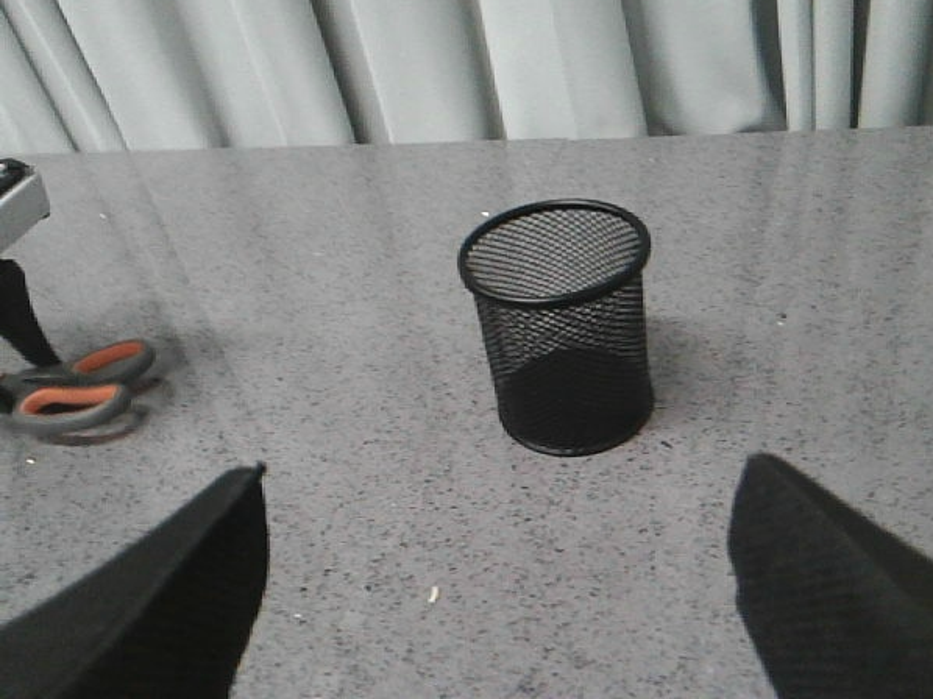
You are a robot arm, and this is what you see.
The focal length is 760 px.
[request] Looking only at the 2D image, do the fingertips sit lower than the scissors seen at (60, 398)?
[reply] yes
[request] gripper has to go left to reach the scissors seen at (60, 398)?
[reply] yes
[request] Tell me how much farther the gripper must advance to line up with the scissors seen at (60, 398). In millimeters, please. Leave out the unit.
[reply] 299
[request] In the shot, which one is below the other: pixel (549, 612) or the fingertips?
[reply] pixel (549, 612)
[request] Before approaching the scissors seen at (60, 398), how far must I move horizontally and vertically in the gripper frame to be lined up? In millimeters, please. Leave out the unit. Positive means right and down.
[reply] [-250, 132]
